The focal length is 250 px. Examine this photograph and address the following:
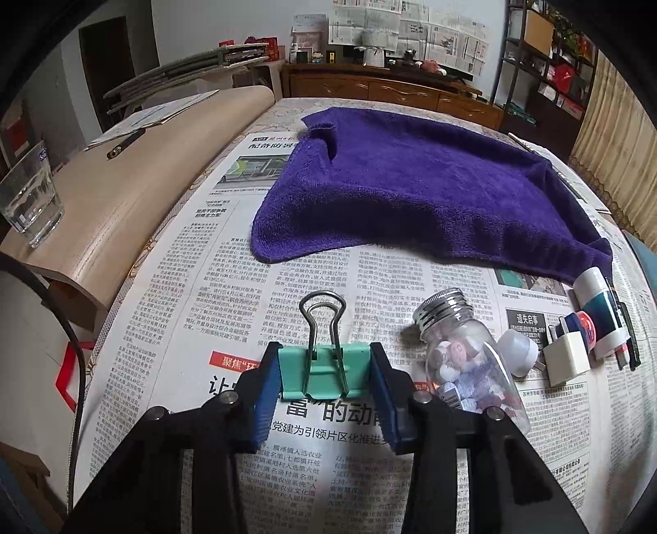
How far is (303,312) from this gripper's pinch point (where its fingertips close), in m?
0.025

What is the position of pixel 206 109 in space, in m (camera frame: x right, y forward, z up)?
(-0.181, 0.285, 0.270)

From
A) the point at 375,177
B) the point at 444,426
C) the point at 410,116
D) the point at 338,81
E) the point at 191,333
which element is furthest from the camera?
the point at 338,81

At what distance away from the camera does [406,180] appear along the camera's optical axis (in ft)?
0.710

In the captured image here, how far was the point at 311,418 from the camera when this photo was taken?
0.356 feet

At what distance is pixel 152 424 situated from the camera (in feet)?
0.191

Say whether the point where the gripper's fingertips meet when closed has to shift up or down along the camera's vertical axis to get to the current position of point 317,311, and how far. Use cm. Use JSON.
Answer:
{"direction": "up", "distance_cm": 2.1}

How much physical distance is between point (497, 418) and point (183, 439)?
10.2cm

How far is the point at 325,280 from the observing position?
15.4cm

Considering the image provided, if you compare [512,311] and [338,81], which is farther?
[338,81]

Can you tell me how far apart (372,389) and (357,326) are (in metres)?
0.040

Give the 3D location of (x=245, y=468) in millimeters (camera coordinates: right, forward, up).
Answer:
(-38, 93, -86)

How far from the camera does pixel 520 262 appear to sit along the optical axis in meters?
0.154

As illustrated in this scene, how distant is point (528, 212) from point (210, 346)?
32.0 cm

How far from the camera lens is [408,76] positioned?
135.0 centimetres

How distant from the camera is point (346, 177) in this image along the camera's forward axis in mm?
216

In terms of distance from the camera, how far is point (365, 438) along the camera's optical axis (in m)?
0.102

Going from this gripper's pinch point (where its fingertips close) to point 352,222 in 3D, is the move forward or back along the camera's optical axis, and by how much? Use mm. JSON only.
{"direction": "forward", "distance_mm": 31}

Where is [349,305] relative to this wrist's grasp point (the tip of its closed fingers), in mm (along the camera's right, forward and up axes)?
(14, 13, 24)

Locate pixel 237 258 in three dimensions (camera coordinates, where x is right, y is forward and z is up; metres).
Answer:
(-0.059, 0.165, 0.018)

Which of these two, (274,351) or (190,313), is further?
(190,313)

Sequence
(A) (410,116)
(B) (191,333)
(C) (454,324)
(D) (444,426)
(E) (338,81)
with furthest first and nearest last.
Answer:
(E) (338,81) → (A) (410,116) → (B) (191,333) → (C) (454,324) → (D) (444,426)

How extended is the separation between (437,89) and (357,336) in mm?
2172

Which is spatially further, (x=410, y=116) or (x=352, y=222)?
(x=410, y=116)

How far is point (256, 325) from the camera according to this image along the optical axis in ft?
0.449

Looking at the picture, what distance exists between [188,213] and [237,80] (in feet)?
6.794

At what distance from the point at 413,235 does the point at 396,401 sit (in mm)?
115
